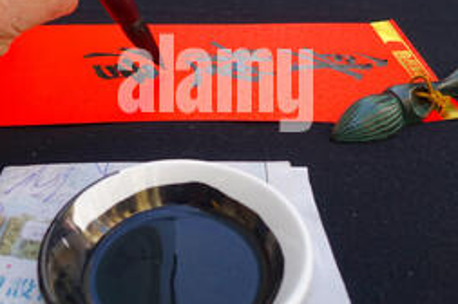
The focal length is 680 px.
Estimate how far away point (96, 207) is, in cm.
25.7
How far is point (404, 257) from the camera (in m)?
0.274
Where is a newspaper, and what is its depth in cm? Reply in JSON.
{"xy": [15, 299], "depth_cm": 24.9}
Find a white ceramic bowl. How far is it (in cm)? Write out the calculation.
Location: (230, 189)
Opposite edges: (53, 225), (310, 265)
Apparent span = √((310 − 53)² + (265 − 225)²) = 260 px
Actual span ≈ 9.7 cm
Distance = focal length × actual span / apparent span = 680 × 9.7 / 260 = 25.4 cm
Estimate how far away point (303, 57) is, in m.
0.409
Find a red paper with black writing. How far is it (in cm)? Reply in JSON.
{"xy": [96, 76], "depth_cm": 38.6}
